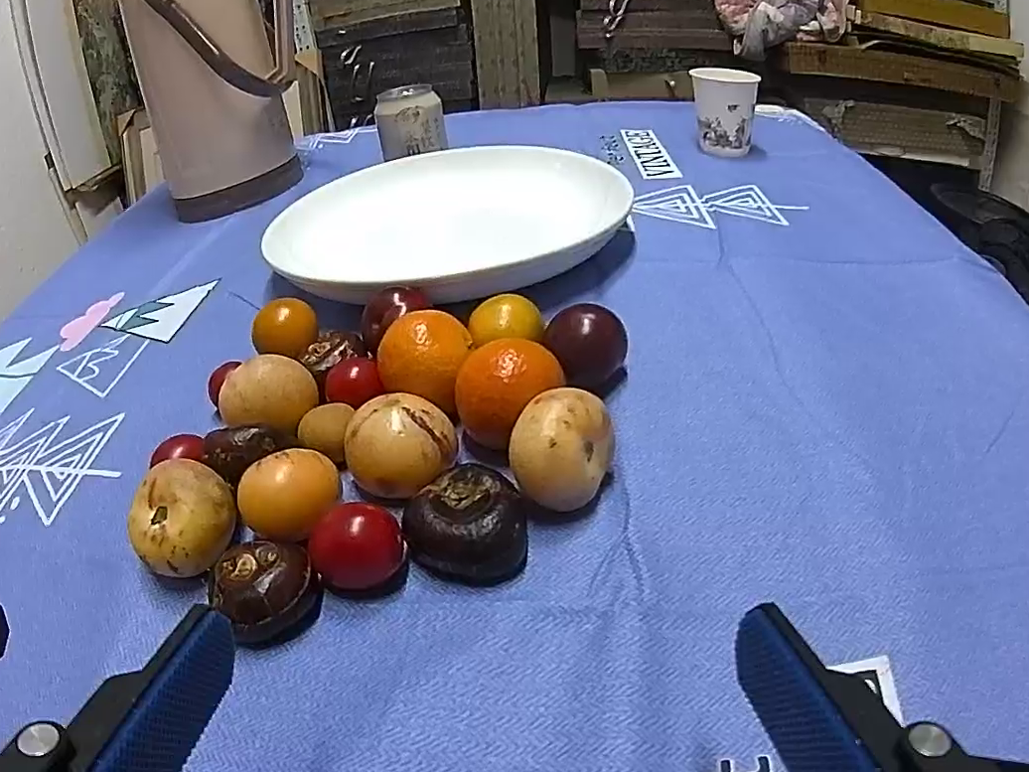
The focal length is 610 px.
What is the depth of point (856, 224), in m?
0.388
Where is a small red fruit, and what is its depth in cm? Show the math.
Position in the image: (356, 546)
Edge pixels: (310, 557), (403, 534)
Span in pixels = sqrt((403 - 310)**2 + (557 - 534)**2) = 96 px
Actual span ~ 3.3 cm
Depth = focal length * actual span / span in pixels = 610 * 3.3 / 96 = 21.0 cm
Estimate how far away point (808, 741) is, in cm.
7.7
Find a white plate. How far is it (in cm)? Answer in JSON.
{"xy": [467, 224], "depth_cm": 43.4}
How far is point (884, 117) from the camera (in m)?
1.113
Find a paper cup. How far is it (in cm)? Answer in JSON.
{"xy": [726, 93], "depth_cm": 48.5}
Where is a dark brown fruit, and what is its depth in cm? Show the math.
Position in the image: (467, 529)
Edge pixels: (403, 524), (526, 524)
Span in pixels = 526 - 403 = 123 px
Actual span ~ 4.3 cm
Depth = focal length * actual span / span in pixels = 610 * 4.3 / 123 = 21.3 cm
